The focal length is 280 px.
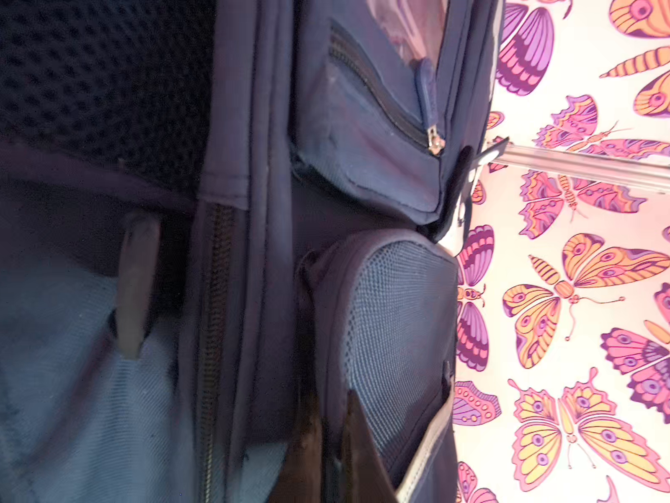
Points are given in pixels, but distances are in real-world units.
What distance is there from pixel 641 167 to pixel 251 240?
2.759 ft

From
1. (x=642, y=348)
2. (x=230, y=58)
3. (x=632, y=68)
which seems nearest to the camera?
(x=230, y=58)

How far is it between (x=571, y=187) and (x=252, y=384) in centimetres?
82.6

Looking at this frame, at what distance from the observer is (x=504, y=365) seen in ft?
2.145

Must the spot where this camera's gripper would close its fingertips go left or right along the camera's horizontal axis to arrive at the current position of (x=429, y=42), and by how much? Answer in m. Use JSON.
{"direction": "right", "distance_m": 0.048}

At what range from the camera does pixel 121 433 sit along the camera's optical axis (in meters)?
0.093

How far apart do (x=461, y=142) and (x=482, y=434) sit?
690 millimetres

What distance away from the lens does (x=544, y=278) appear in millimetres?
648

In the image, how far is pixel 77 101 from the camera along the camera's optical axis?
0.055m

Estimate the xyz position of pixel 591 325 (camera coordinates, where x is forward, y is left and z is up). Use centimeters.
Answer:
(59.4, -53.1, -14.3)

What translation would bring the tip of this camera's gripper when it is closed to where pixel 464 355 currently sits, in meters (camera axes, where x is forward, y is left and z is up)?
(0.602, -0.317, -0.187)

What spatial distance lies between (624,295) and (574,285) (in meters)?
0.078

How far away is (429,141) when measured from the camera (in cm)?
14.9

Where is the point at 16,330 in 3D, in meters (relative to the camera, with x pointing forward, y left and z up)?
(0.068, 0.078, -0.018)

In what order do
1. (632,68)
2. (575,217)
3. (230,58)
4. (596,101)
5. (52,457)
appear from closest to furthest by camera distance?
(230,58), (52,457), (632,68), (596,101), (575,217)

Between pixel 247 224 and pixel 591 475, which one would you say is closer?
pixel 247 224

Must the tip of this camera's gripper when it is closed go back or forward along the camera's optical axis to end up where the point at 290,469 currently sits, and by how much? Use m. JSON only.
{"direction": "back", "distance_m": 0.032}

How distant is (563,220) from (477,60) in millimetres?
631

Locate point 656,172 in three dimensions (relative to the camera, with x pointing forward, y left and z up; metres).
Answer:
(0.573, -0.645, 0.147)

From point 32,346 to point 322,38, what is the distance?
0.338 ft

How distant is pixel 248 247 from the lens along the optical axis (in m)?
0.072

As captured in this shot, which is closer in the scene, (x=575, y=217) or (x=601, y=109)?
(x=601, y=109)

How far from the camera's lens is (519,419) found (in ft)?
2.045

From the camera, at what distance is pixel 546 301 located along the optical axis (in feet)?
2.093

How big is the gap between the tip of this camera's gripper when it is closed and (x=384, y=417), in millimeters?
33

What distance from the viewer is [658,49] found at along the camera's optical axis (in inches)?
14.78

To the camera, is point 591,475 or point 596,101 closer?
point 596,101
